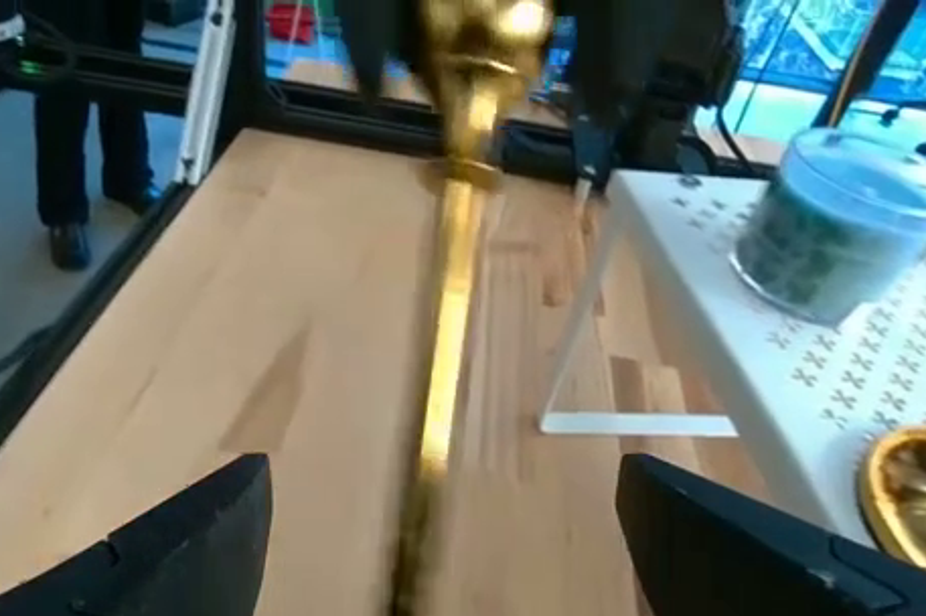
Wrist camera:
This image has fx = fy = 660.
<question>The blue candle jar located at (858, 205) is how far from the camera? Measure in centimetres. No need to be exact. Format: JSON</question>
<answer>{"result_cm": 19}</answer>
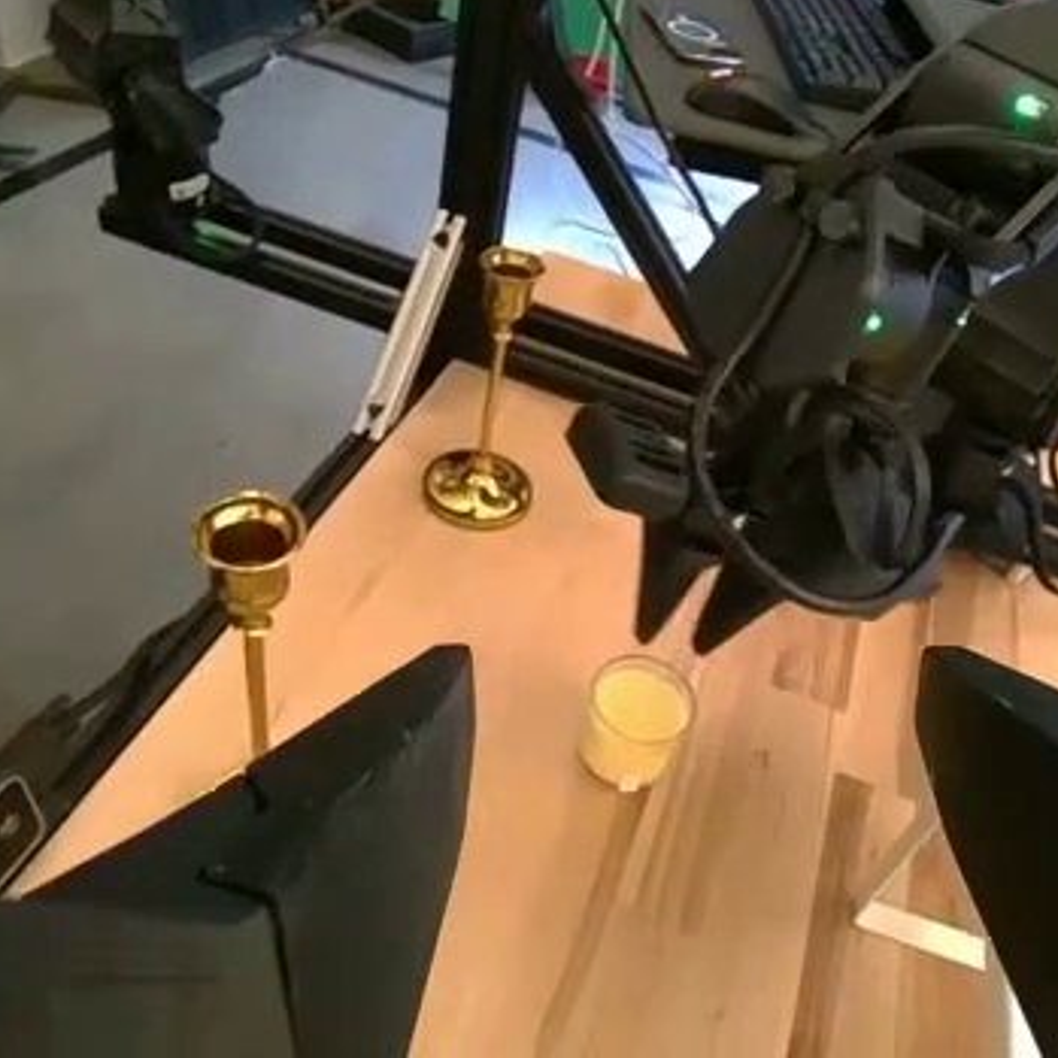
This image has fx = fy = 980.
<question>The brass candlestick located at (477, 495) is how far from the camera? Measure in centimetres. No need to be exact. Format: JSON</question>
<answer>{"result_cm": 59}</answer>
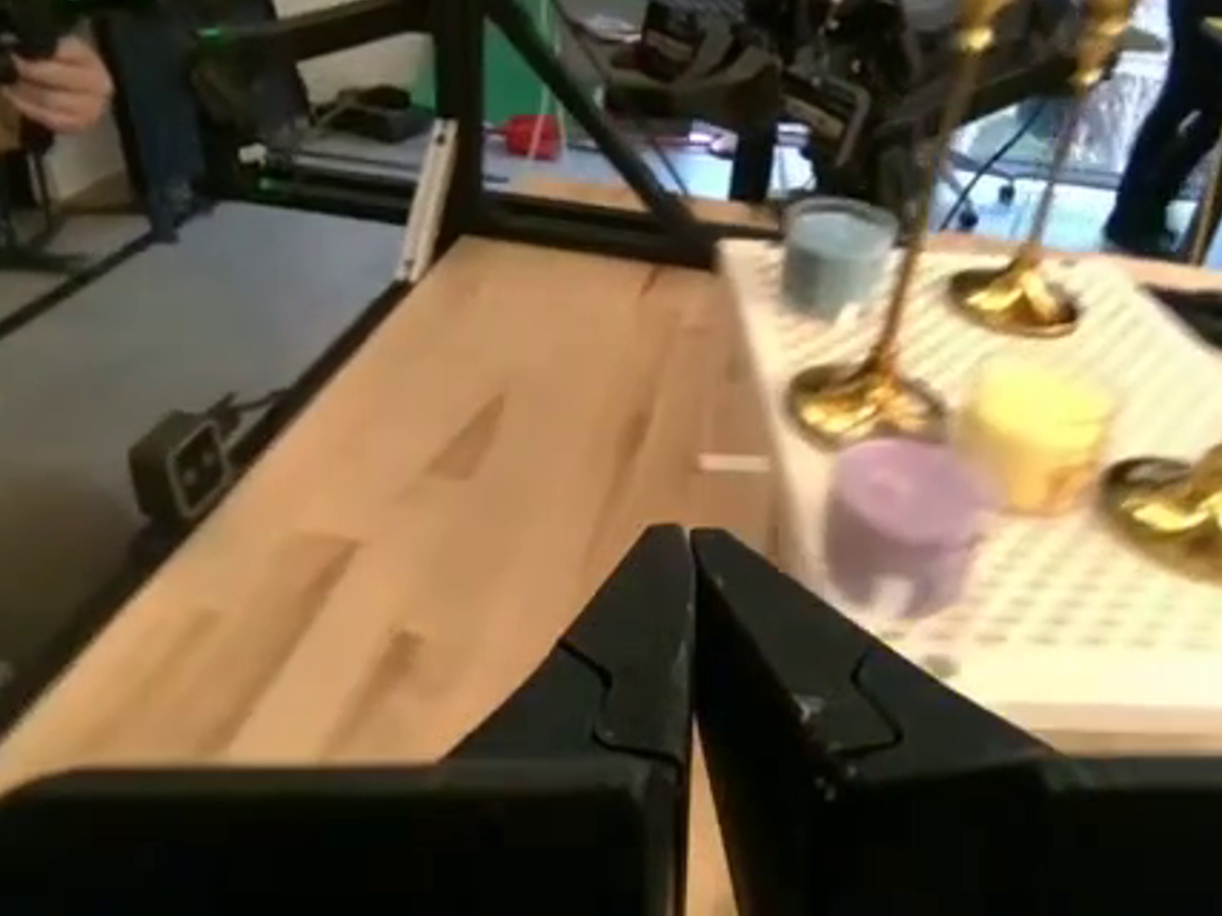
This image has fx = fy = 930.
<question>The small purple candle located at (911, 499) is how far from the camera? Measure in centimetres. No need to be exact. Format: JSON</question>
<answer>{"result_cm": 28}</answer>
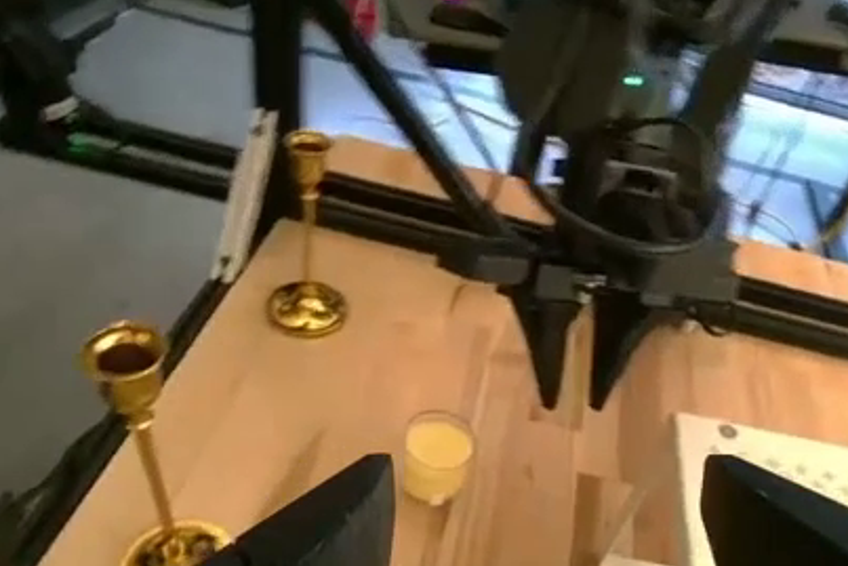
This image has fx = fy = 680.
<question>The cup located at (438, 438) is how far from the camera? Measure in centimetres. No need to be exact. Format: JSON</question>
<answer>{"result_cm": 47}</answer>
